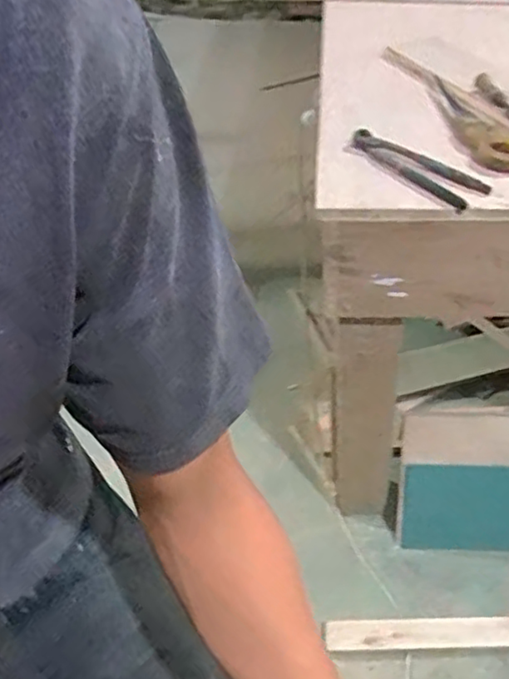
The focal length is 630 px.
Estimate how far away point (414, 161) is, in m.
0.89
